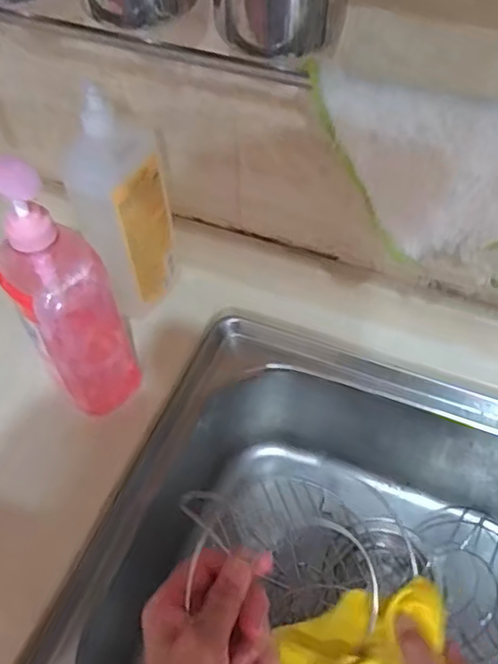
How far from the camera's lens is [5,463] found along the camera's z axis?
0.558 meters

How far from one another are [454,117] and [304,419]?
50.9cm

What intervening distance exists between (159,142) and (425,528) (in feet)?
1.709

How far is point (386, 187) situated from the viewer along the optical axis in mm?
387

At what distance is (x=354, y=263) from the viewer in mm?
623

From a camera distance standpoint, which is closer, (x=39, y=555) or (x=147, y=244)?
(x=39, y=555)

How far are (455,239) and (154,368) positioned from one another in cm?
33.8

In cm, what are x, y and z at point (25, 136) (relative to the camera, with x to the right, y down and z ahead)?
(-24.0, -20.9, 65.4)

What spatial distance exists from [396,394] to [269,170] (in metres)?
0.267

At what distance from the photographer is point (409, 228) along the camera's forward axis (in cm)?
40.4

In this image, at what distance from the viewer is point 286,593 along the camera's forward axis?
0.655 m

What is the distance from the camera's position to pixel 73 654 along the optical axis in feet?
1.660

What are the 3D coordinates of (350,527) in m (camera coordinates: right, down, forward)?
(0.119, 0.230, 0.710)

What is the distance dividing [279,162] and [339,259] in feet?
0.405

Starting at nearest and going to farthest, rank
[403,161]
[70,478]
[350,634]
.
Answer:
1. [403,161]
2. [350,634]
3. [70,478]

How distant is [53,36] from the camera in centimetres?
55.0

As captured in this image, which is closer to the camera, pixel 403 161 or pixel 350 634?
pixel 403 161

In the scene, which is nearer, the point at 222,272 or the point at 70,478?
the point at 70,478

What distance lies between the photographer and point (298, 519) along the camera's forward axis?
705 millimetres

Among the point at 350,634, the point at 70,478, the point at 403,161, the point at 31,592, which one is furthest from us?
the point at 70,478

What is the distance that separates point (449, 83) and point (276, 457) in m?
0.466

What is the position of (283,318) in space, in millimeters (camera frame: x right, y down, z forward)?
(37, -14, 651)

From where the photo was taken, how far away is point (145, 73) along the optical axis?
0.534 metres
